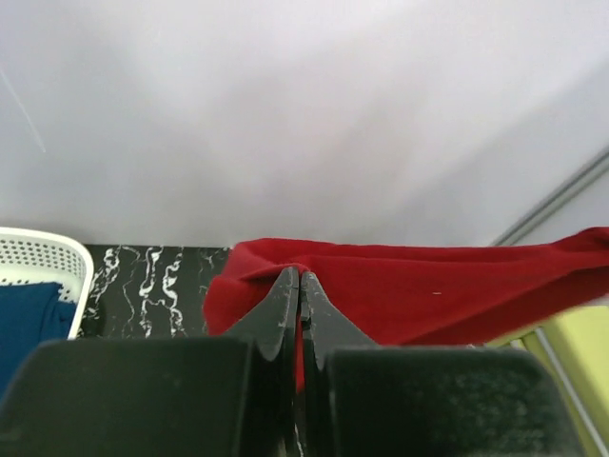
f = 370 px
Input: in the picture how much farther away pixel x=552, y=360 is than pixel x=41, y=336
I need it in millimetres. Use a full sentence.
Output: Compared with pixel x=41, y=336, pixel x=552, y=360 is farther from the lens by 171 millimetres.
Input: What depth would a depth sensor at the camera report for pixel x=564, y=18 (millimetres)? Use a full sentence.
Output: The distance between the camera and pixel x=564, y=18 comes out to 478 millimetres.
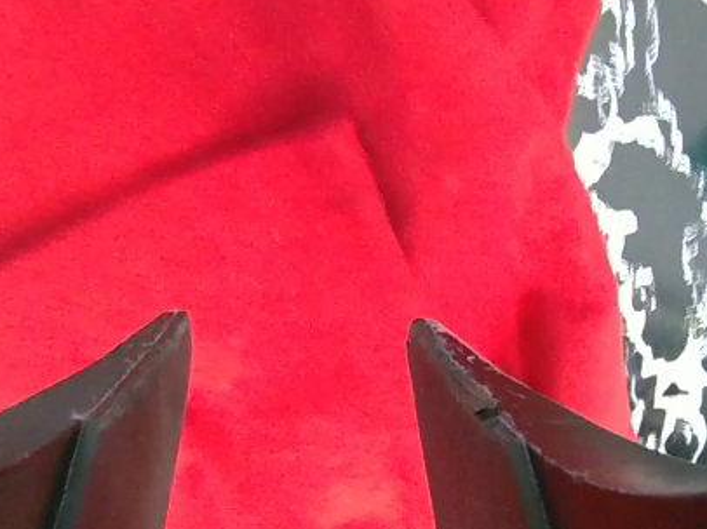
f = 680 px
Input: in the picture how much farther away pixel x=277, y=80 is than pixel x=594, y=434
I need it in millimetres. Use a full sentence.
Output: Compared with pixel x=594, y=434, pixel x=277, y=80 is farther from the lens by 89 millimetres.
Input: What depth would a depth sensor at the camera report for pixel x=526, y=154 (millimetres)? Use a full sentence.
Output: The distance between the camera and pixel x=526, y=154 comes out to 190 millimetres.
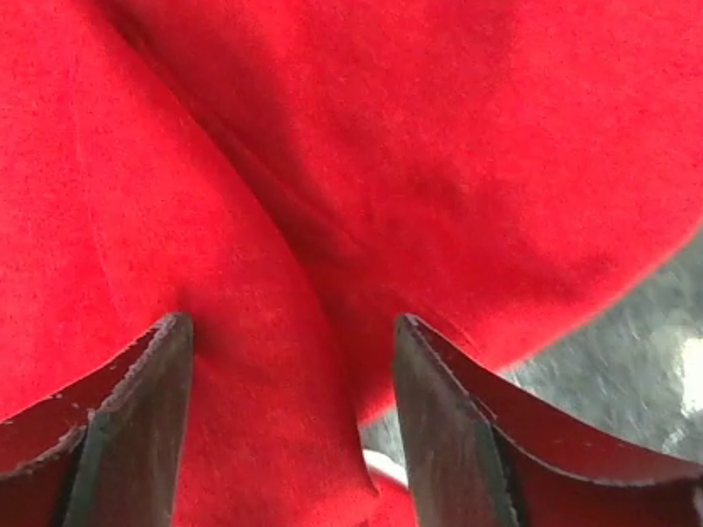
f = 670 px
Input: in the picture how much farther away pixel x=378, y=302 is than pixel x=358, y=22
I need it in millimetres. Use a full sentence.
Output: Compared with pixel x=358, y=22, pixel x=378, y=302 is farther from the lens by 23 millimetres.
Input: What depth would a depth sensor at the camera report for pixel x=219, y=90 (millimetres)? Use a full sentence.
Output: The distance between the camera and pixel x=219, y=90 comes out to 153 millimetres.
